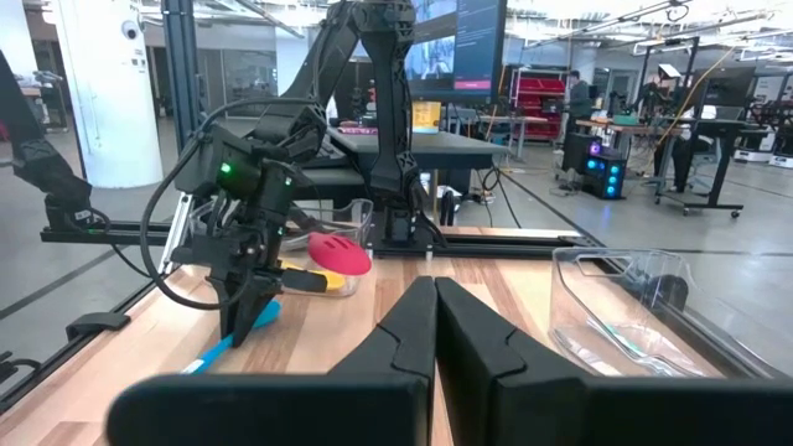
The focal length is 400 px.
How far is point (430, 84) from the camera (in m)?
1.138
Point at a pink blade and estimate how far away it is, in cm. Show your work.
Location: (337, 253)
Endpoints: (308, 247), (371, 262)
Apparent size = sqrt((371 - 308)^2 + (262 - 247)^2) = 65 px
Actual size ≈ 7.8 cm
Depth = focal length * actual size / apparent size = 400 * 7.8 / 65 = 48.0 cm
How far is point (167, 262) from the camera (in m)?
0.640
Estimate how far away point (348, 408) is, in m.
0.033
